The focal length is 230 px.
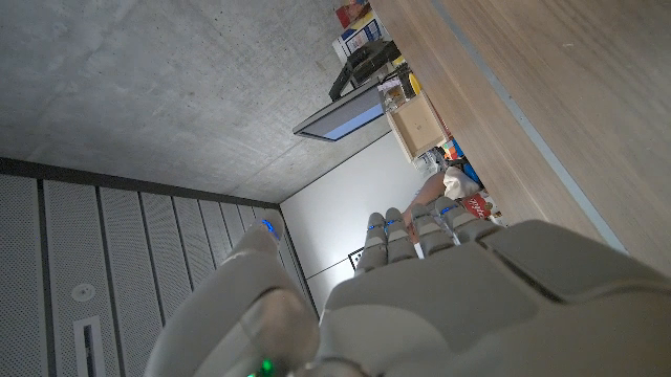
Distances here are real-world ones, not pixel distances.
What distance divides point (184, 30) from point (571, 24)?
3.817ft

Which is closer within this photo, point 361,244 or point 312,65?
point 312,65

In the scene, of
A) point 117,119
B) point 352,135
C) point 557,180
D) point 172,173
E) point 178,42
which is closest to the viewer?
point 557,180

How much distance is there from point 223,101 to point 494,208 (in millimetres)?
1305

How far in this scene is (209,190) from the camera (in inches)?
75.62

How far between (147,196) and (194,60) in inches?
36.62

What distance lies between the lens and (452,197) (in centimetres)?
70.5

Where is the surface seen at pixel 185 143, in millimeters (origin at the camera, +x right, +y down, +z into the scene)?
(-905, -308, 1387)

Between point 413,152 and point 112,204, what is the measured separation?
1.60m

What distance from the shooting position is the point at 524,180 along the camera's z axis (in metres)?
0.32

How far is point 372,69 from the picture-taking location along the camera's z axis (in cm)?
69.9

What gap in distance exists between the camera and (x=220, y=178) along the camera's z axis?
6.051ft

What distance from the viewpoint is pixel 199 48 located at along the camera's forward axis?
0.98m

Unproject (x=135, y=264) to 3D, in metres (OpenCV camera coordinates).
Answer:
(-1.084, 0.319, 1.254)

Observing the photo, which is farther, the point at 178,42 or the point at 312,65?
the point at 312,65

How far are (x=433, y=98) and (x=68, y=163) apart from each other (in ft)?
5.59

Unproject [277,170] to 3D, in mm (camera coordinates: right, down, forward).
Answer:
(-541, -251, 2118)

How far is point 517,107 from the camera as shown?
0.849 ft

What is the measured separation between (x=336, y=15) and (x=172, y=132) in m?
1.03

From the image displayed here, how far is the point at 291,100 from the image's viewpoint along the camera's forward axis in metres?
1.45

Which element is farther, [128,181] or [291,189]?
[291,189]

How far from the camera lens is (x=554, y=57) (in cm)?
18.4

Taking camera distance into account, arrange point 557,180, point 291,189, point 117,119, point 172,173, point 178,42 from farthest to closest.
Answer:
point 291,189
point 172,173
point 117,119
point 178,42
point 557,180
